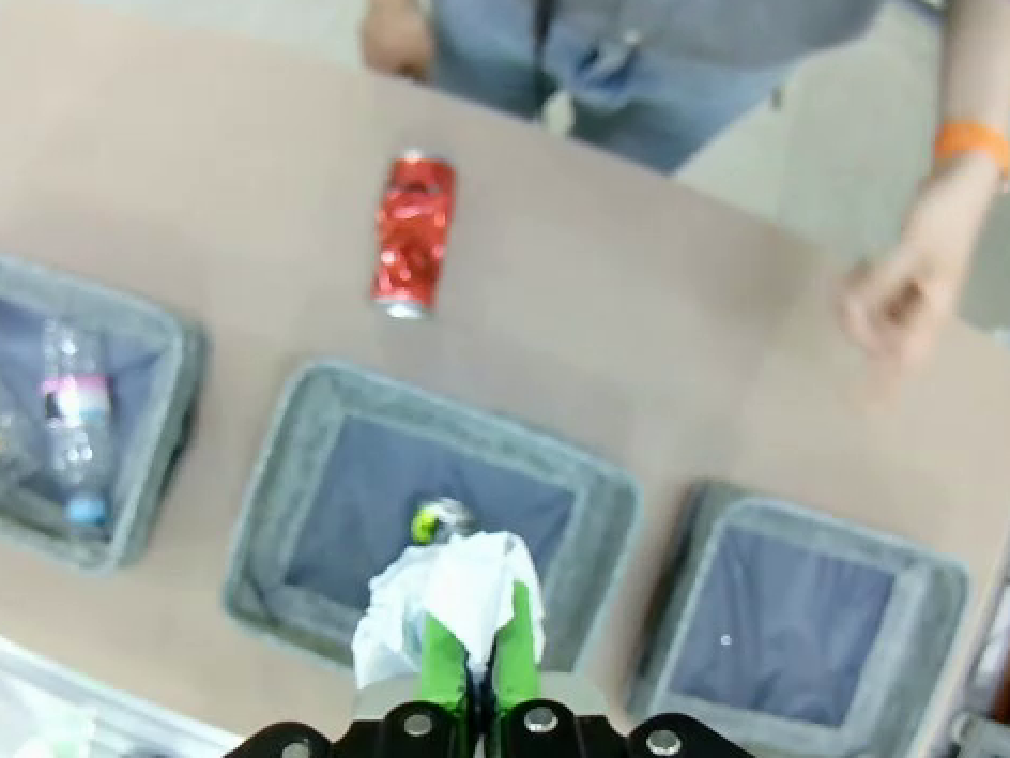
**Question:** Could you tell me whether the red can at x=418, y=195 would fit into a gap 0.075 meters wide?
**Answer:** yes

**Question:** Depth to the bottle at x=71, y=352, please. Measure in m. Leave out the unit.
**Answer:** 0.606

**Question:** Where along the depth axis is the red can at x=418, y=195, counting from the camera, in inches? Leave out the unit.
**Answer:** 24.1

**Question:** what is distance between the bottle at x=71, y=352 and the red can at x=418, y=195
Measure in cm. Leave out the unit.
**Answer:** 31.1

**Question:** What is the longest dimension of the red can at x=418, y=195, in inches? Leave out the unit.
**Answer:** 5.3

